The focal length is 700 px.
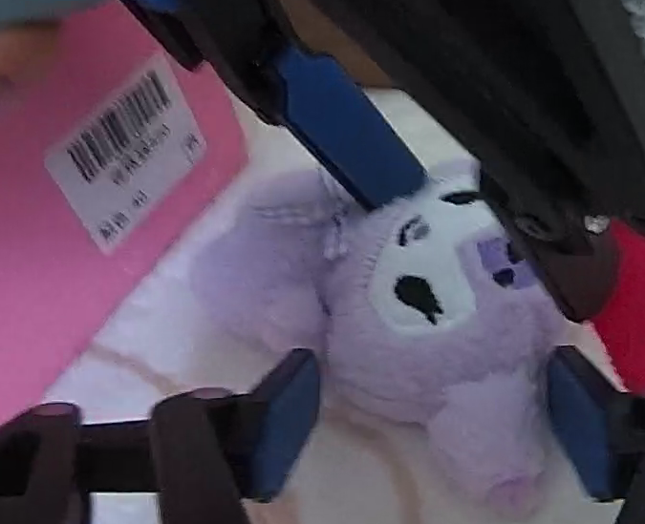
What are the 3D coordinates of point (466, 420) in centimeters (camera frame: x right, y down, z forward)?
(2.9, 3.3, 14.2)

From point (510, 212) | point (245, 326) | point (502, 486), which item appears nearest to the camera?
point (510, 212)

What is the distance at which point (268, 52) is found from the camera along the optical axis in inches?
5.70

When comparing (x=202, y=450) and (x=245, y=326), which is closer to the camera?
(x=202, y=450)

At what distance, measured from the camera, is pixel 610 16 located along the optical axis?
0.056 meters

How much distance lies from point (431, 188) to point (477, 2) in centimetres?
11.1

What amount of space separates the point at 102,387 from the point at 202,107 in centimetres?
9.2

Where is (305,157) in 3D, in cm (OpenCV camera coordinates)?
(-0.6, -3.5, 24.0)

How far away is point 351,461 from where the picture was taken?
0.159 meters

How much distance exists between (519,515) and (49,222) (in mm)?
142

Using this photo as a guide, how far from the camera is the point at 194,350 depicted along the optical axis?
0.645 ft

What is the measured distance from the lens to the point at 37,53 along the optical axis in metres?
0.082

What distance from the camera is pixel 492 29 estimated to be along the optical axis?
63mm

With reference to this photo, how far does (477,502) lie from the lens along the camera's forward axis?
14.3 cm

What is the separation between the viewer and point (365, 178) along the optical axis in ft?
0.549

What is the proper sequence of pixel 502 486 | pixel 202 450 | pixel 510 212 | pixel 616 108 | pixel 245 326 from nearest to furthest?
pixel 616 108 < pixel 202 450 < pixel 510 212 < pixel 502 486 < pixel 245 326

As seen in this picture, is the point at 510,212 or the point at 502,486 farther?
the point at 502,486

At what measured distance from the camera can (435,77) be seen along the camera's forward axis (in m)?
0.087

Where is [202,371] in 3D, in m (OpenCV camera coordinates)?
(-0.033, 0.030, 0.190)

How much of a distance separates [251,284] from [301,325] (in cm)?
2.2

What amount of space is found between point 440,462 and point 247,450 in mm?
65

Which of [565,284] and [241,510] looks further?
[565,284]
